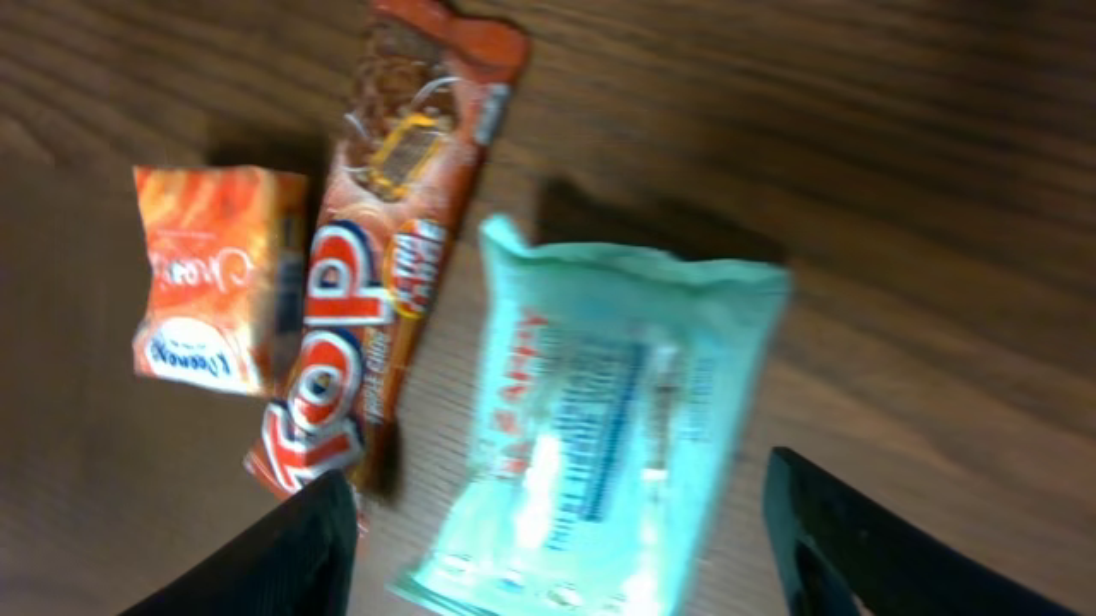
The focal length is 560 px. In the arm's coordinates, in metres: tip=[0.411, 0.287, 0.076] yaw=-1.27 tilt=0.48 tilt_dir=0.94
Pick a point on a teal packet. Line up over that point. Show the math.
Teal packet: pixel (598, 454)
Going straight down, the gripper lands at: (596, 437)
Gap right in the image ~ 0.000 m
Gap up in the image ~ -0.004 m
Image right, in the arm's axes = (cos(yaw), sin(yaw)) = (cos(-1.27), sin(-1.27)) = (0.296, -0.955)
Image up, in the arm's axes = (-sin(yaw), cos(yaw)) = (0.955, 0.296)
Move = gap right * image right + gap up * image up = 0.000 * (0.296, -0.955) + (-0.004) * (0.955, 0.296) = (-0.004, -0.001) m
New position = tip + move = (0.411, 0.287) + (-0.004, -0.001) = (0.407, 0.286) m
Length of the move = sqrt((-0.004)**2 + (-0.001)**2) = 0.004 m
Lined up before the move (within 0.02 m)? 0.004 < 0.02, so yes
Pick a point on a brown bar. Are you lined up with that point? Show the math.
Brown bar: pixel (387, 257)
Going straight down, the gripper lands at: (596, 437)
Gap right in the image ~ -0.068 m
Gap up in the image ~ 0.045 m
Image right, in the arm's axes = (cos(yaw), sin(yaw)) = (cos(-1.27), sin(-1.27)) = (0.296, -0.955)
Image up, in the arm's axes = (-sin(yaw), cos(yaw)) = (0.955, 0.296)
Move = gap right * image right + gap up * image up = -0.068 * (0.296, -0.955) + 0.045 * (0.955, 0.296) = (0.023, 0.078) m
New position = tip + move = (0.411, 0.287) + (0.023, 0.078) = (0.434, 0.365) m
Length of the move = sqrt(0.023**2 + 0.078**2) = 0.081 m
Lined up (within 0.02 m)? 0.081 >= 0.02, so no
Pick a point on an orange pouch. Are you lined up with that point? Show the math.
Orange pouch: pixel (202, 272)
Going straight down, the gripper lands at: (596, 437)
Gap right in the image ~ -0.126 m
Gap up in the image ~ 0.040 m
Image right, in the arm's axes = (cos(yaw), sin(yaw)) = (cos(-1.27), sin(-1.27)) = (0.296, -0.955)
Image up, in the arm's axes = (-sin(yaw), cos(yaw)) = (0.955, 0.296)
Move = gap right * image right + gap up * image up = -0.126 * (0.296, -0.955) + 0.040 * (0.955, 0.296) = (0.001, 0.132) m
New position = tip + move = (0.411, 0.287) + (0.001, 0.132) = (0.412, 0.419) m
Length of the move = sqrt(0.001**2 + 0.132**2) = 0.132 m
Lined up (within 0.02 m)? 0.132 >= 0.02, so no
